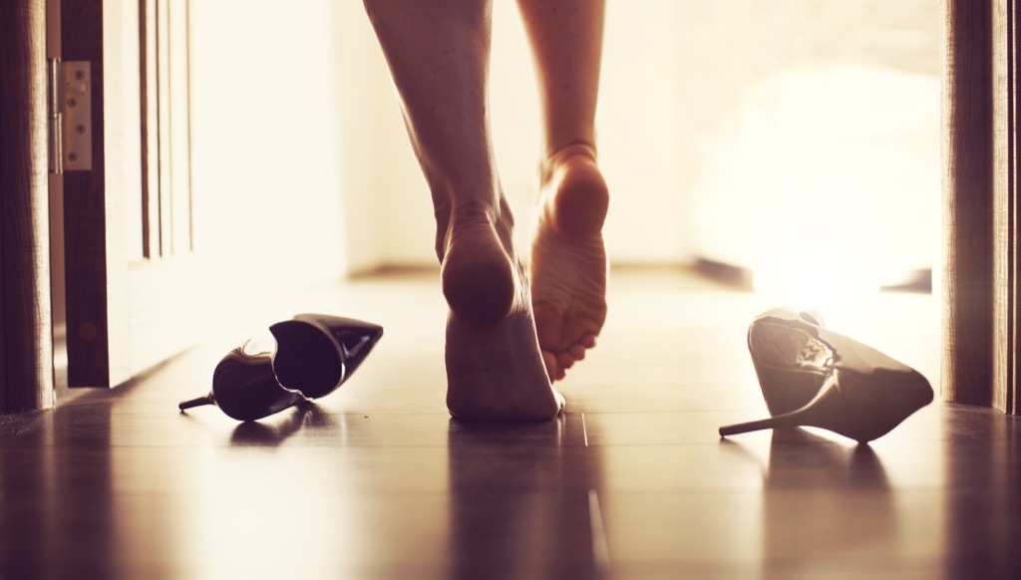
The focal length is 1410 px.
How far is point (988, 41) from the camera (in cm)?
135.1
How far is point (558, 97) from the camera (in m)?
1.454
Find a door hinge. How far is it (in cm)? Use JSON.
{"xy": [70, 115], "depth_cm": 144.7}
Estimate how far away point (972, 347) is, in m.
1.374
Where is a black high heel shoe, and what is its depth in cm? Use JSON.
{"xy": [828, 380], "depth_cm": 120.4}
